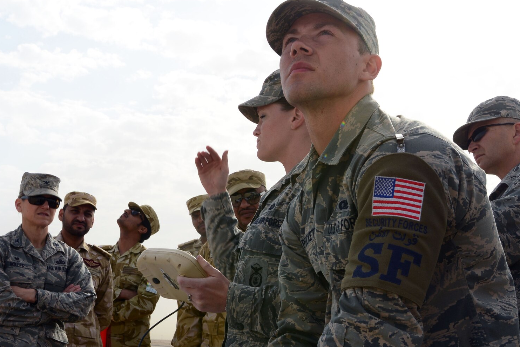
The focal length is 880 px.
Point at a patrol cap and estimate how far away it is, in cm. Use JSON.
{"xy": [324, 7], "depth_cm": 189.9}
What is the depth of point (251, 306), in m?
2.274
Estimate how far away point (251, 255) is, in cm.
237.2
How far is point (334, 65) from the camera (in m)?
1.878
